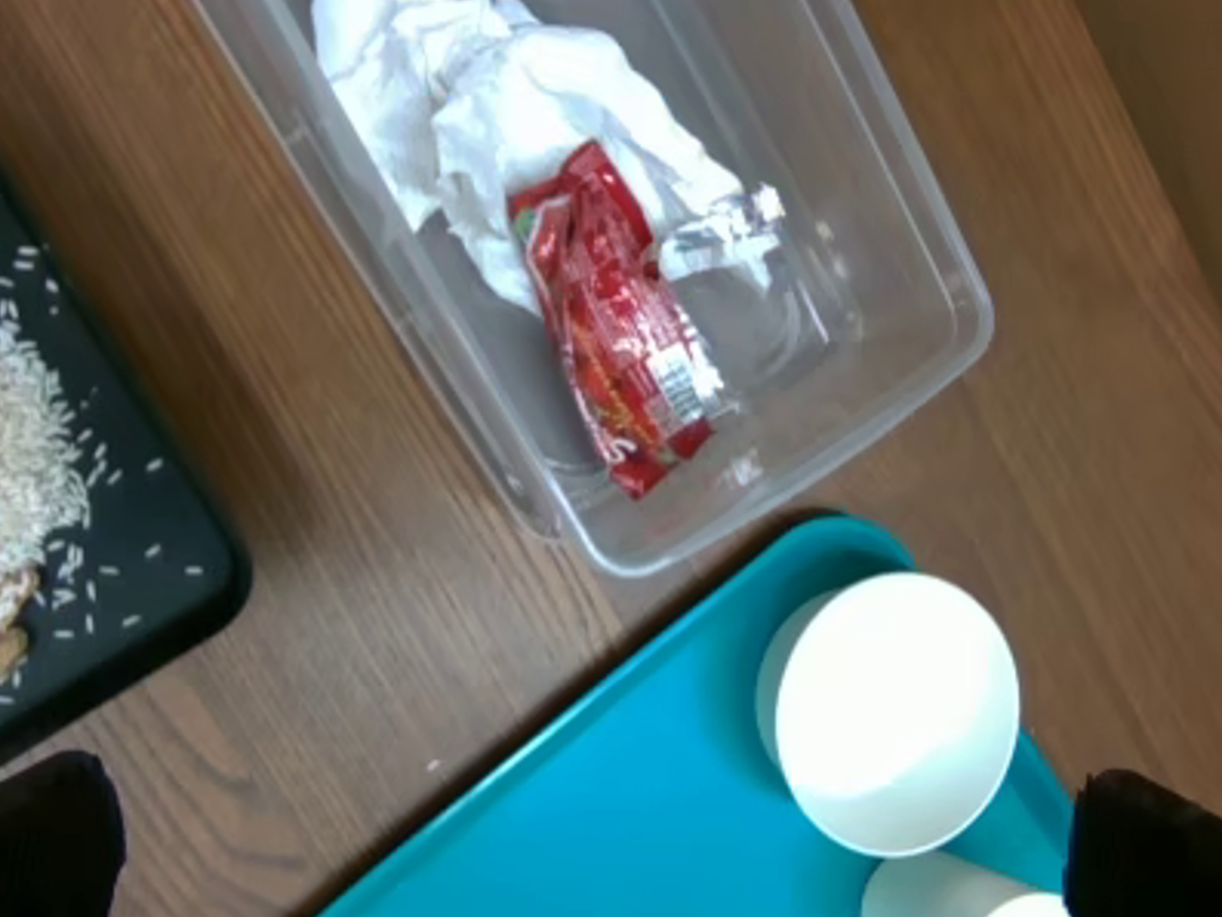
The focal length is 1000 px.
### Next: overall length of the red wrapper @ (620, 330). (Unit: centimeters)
12.6cm

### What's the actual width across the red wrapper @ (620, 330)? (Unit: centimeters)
5.2cm

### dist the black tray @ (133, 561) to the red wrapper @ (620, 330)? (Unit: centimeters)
20.9cm

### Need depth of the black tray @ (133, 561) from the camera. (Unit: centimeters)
38.2cm

